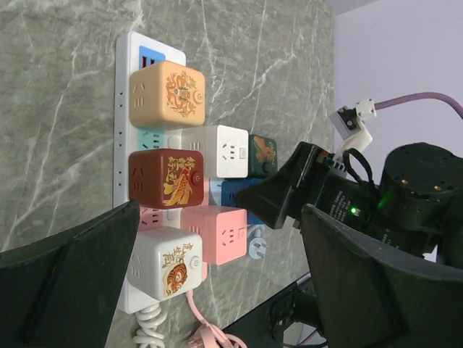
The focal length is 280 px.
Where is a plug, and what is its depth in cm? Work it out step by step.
Location: (164, 270)
Opposite edges: (157, 299), (177, 228)
Size in the image = sqrt((177 - 157)^2 + (299 - 228)^2) = 74 px
Physical size ≈ 7.1 cm
Depth = focal length * physical size / size in the image = 280 * 7.1 / 74 = 26.9 cm
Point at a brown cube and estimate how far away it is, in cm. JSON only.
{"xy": [166, 179], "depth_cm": 26.0}
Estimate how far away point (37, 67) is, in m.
0.256
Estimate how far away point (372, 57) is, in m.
0.774
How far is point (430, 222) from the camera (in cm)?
23.5
